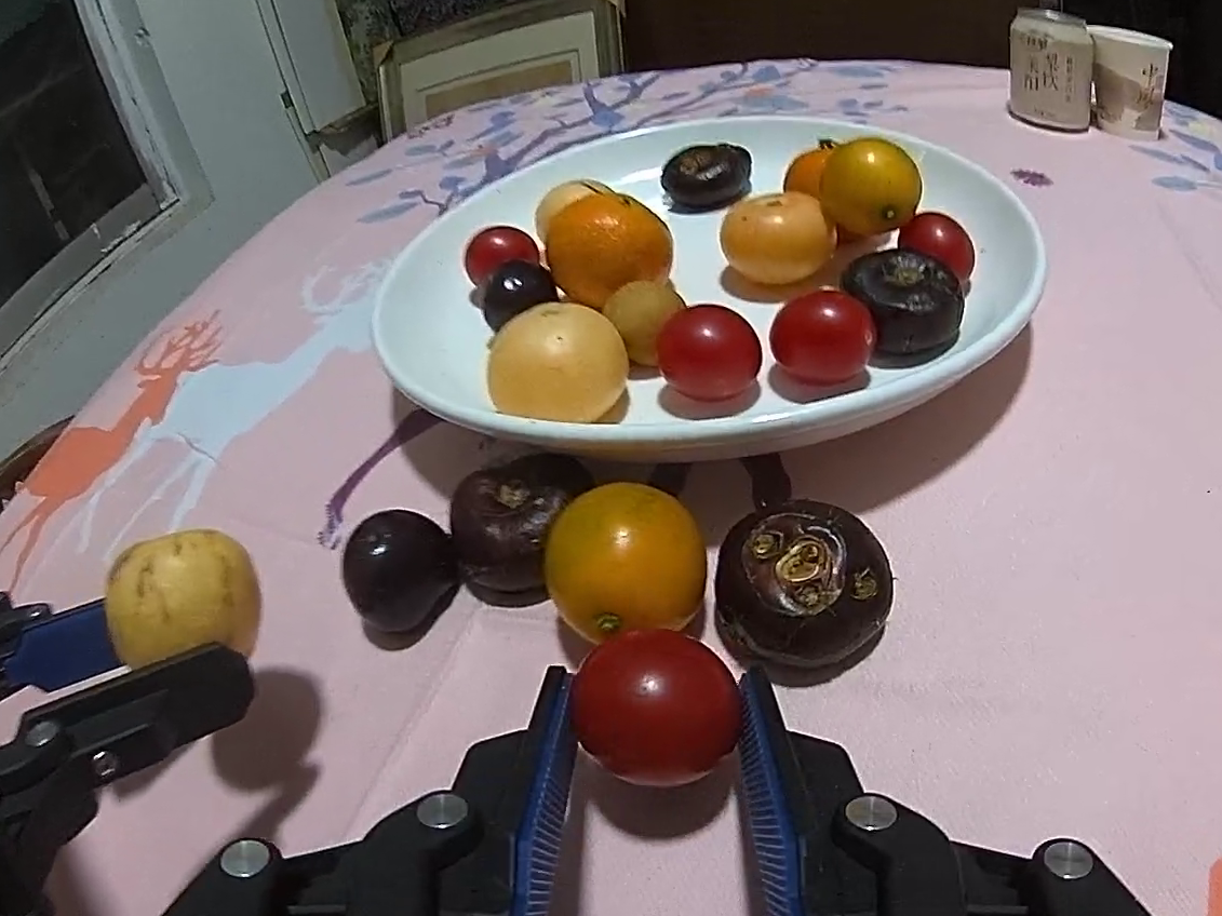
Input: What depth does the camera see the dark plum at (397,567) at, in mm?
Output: 161
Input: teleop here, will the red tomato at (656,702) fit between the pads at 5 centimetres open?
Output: Yes
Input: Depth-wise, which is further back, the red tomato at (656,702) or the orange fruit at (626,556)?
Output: orange fruit
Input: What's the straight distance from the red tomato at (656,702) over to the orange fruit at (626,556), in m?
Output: 0.038
